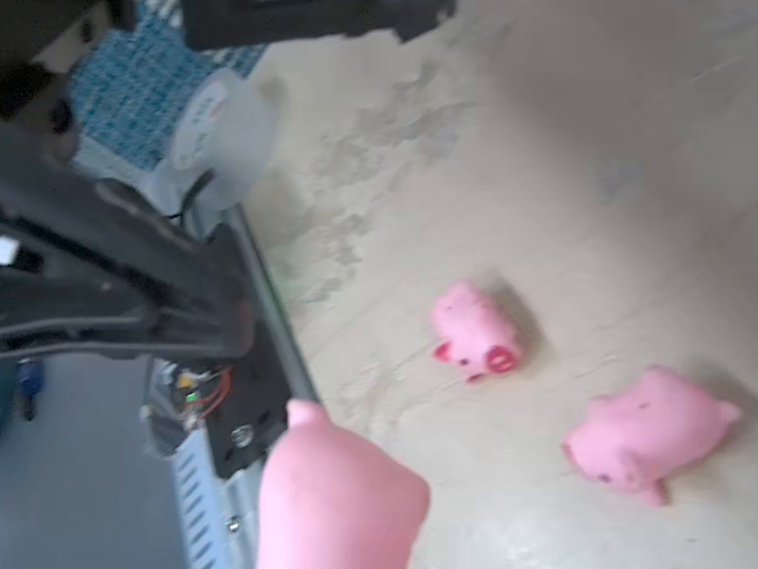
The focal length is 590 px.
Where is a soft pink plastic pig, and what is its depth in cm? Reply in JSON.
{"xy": [648, 429], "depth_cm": 18.5}
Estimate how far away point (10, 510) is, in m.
0.629
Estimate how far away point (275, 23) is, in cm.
15.4
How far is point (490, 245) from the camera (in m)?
0.288
